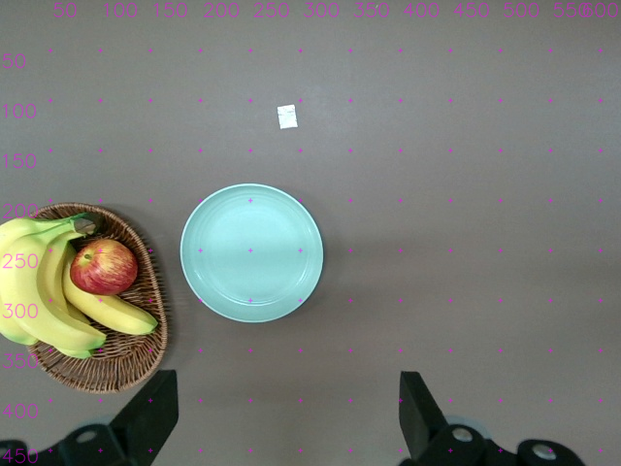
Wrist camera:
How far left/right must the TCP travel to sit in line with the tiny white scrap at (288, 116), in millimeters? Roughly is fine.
Left by 25 millimeters
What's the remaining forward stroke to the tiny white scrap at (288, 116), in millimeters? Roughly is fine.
371 millimeters
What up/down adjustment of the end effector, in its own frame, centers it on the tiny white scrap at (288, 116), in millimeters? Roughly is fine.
Up by 196 millimeters
